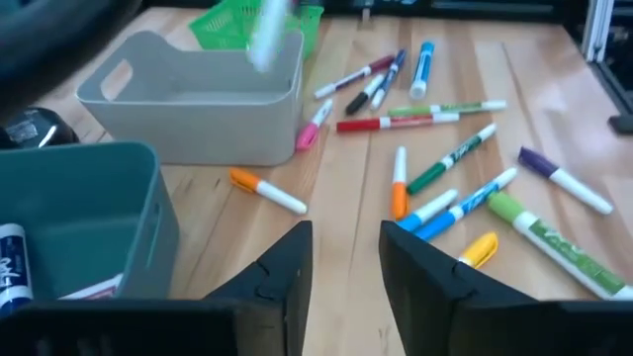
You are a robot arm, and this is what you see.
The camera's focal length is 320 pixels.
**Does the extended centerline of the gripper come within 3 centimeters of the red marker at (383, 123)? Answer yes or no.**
No.

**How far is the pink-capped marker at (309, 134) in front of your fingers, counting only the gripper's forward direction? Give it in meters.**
The pink-capped marker at (309, 134): 0.24 meters.

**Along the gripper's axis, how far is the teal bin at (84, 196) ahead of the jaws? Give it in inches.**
6 inches more.

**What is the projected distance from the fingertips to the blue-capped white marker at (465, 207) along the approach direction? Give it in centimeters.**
Around 15 centimeters forward.

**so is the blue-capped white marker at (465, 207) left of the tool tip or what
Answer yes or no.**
No.

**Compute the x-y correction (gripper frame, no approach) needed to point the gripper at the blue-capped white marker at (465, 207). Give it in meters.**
Move 0.11 meters right and 0.06 meters down.

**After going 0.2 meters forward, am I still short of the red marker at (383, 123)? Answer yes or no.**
Yes.

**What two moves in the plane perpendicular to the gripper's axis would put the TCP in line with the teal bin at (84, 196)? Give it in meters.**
It's 0.20 meters left and 0.05 meters down.

